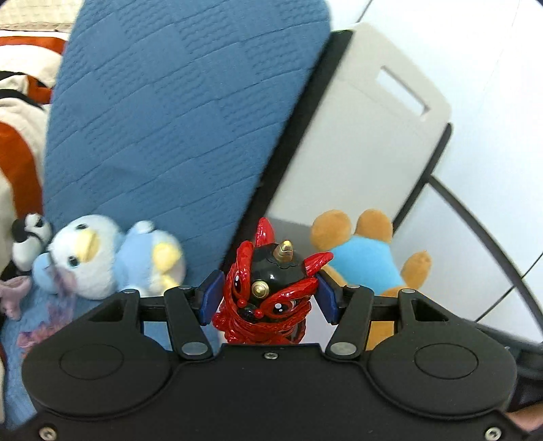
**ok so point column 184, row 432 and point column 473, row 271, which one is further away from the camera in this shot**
Point column 473, row 271.

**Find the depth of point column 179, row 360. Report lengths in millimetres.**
59 mm.

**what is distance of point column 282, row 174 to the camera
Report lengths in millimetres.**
363 mm.

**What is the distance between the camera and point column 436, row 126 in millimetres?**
381 mm.

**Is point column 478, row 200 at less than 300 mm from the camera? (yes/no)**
No.

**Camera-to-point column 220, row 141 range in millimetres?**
338 mm.

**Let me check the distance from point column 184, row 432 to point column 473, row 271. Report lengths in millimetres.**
582 mm.

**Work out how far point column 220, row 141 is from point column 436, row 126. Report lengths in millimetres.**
379 mm.

